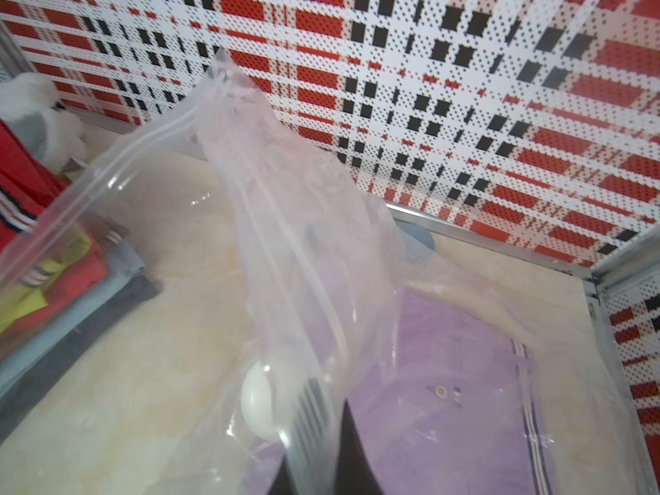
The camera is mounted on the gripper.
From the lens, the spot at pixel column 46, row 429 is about 297 millimetres away.
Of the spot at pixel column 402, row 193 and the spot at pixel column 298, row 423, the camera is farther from the spot at pixel column 402, row 193.
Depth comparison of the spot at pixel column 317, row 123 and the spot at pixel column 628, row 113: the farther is the spot at pixel column 317, row 123.
